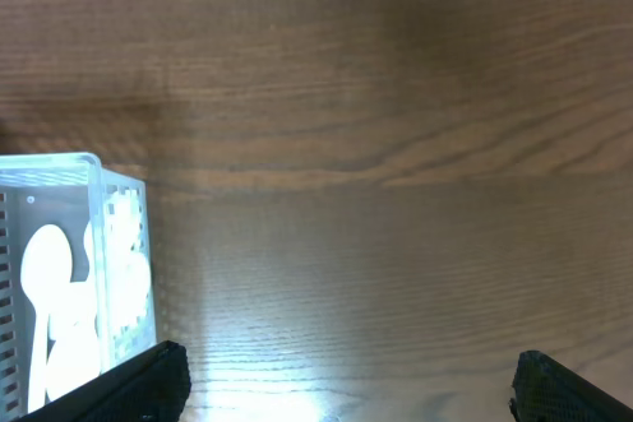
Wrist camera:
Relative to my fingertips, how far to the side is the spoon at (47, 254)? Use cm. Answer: Looks like 24.0 centimetres to the left.
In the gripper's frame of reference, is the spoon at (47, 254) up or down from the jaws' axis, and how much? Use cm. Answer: Move the gripper 8.4 centimetres down.
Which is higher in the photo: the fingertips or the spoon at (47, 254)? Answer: The spoon at (47, 254) is higher in the photo.
